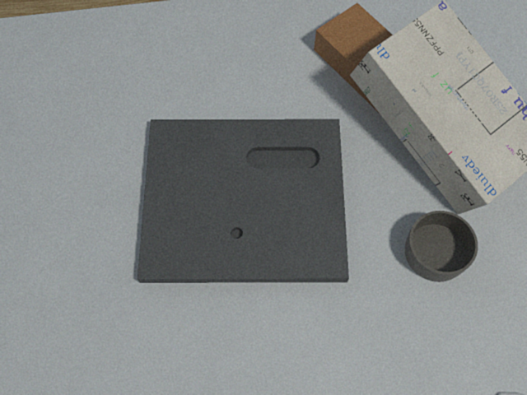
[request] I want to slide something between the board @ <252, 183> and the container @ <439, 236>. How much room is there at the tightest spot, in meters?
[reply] 0.044
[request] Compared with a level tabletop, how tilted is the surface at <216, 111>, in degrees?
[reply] 0
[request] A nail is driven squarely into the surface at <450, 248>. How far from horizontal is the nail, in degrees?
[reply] 90
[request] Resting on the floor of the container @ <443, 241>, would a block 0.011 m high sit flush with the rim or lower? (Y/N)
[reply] Y
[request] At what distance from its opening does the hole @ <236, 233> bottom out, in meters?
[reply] 0.006
